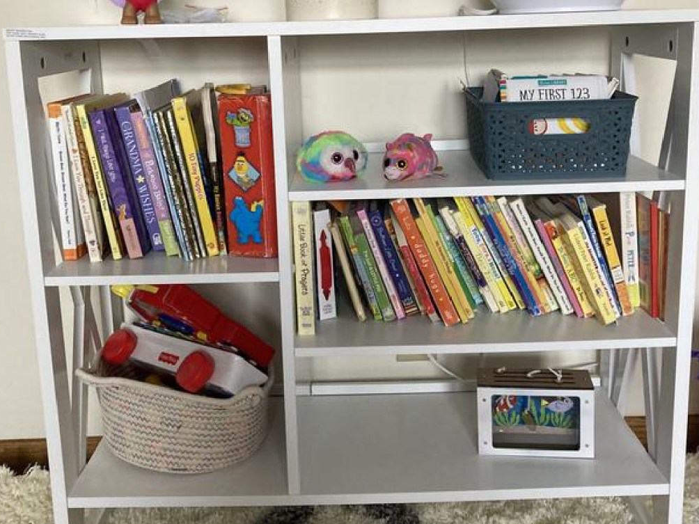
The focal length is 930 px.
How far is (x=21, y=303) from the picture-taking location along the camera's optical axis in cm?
176

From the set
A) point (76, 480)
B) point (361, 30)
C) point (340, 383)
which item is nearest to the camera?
point (361, 30)

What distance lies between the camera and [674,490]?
143 cm

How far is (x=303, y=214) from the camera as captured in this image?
138 centimetres

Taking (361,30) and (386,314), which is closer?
(361,30)

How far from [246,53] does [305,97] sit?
127mm

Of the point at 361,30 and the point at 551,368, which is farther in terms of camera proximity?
the point at 551,368

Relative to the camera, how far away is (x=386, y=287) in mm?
1490

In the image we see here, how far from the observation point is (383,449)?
155 cm

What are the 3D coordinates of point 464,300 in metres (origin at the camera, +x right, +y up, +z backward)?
(0.18, -0.06, -1.47)

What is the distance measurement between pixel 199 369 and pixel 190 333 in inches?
4.5

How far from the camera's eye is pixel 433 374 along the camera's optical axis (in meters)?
1.79

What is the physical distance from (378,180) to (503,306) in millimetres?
301

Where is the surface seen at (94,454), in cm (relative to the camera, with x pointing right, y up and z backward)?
(-43, -32, -157)

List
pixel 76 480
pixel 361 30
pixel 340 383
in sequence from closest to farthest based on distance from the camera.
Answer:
pixel 361 30 < pixel 76 480 < pixel 340 383

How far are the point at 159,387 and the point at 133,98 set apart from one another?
45cm

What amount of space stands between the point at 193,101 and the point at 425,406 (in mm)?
686

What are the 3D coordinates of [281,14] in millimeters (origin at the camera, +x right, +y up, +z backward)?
(-117, 426, -1604)

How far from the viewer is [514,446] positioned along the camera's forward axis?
1526mm

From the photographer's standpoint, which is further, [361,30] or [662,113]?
[662,113]

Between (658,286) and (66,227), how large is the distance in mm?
907

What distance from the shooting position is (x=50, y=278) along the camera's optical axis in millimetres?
1346

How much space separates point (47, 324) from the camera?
4.49ft
